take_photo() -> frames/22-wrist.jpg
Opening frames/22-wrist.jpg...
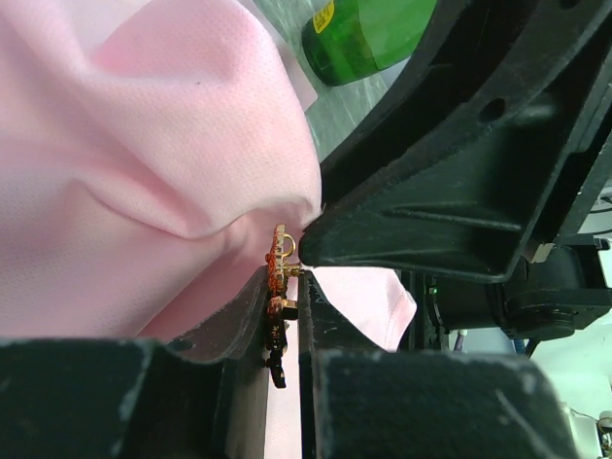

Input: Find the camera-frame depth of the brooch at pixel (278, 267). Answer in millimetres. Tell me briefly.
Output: It's 128 mm away.
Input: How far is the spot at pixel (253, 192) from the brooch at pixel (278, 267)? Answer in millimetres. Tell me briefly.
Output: Somewhere around 27 mm.
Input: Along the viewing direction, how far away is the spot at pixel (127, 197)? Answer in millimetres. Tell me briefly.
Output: It's 127 mm away.
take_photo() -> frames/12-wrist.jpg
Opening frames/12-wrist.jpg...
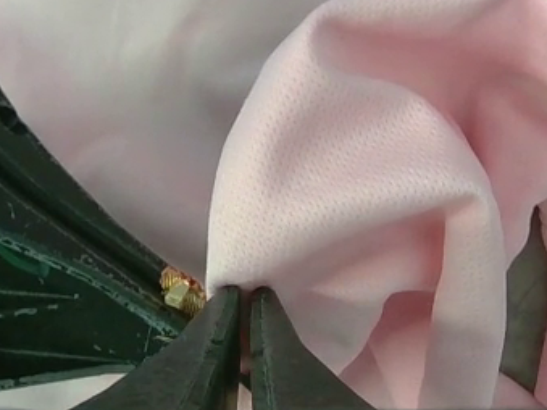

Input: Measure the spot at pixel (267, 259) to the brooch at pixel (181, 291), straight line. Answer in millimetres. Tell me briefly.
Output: Best guess: 33 mm.
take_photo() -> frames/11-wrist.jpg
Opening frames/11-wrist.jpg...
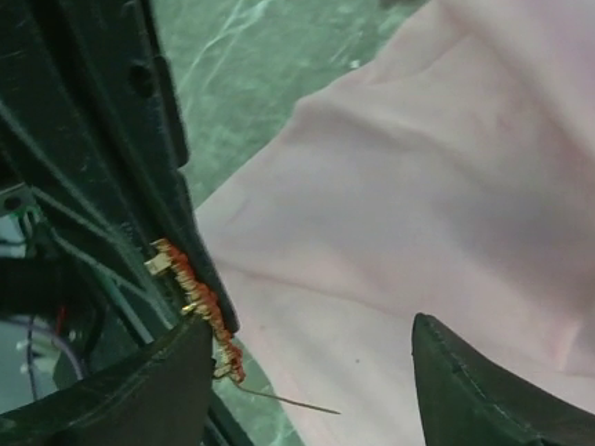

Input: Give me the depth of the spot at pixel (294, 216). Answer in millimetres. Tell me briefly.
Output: 365 mm or so.
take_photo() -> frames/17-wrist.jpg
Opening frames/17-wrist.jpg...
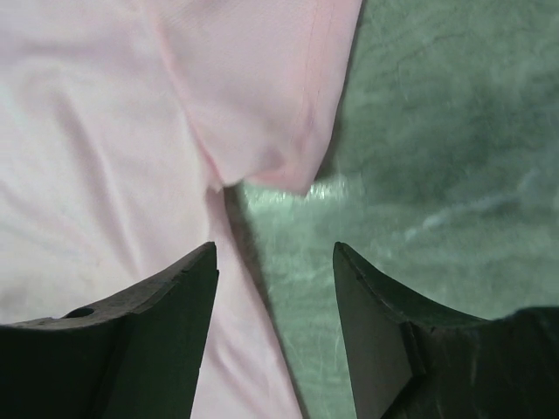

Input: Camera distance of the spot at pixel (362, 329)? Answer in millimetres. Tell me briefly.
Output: 93 mm, roughly.
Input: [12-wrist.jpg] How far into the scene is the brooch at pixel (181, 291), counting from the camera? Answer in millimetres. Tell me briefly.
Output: I'd estimate 162 mm.
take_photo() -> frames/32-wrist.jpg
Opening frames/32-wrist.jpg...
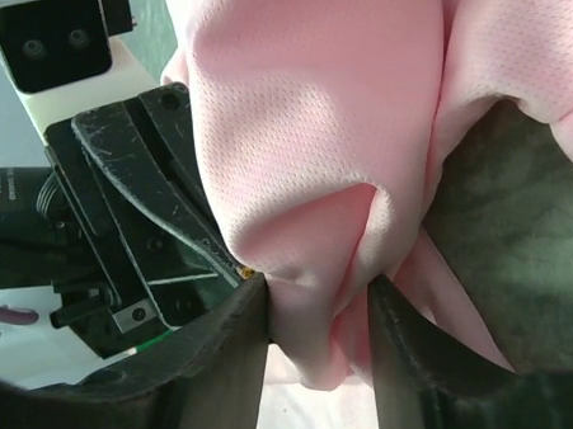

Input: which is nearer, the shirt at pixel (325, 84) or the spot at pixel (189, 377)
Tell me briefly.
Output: The spot at pixel (189, 377) is in front.
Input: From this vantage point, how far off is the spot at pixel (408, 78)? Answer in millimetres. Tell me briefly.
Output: Roughly 120 mm from the viewpoint.
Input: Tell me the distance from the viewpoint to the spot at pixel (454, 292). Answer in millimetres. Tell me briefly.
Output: 141 mm, roughly.
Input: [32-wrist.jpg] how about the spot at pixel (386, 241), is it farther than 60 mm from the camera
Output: yes
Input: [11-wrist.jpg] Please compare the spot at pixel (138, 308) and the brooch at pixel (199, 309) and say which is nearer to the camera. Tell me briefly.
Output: Closer: the brooch at pixel (199, 309)
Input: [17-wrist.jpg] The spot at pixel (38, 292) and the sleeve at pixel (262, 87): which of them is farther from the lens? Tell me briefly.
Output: The spot at pixel (38, 292) sits farther back.
